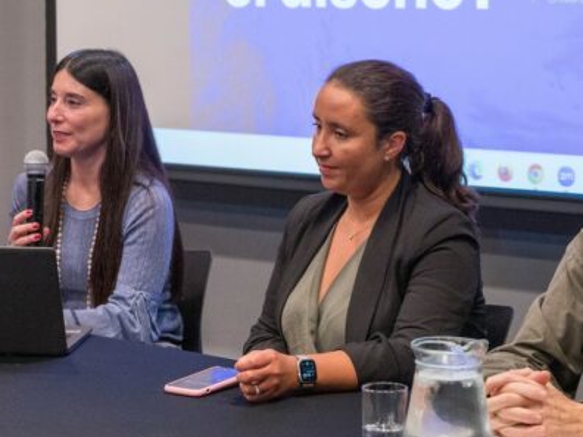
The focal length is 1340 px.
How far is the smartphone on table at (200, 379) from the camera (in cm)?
230.9
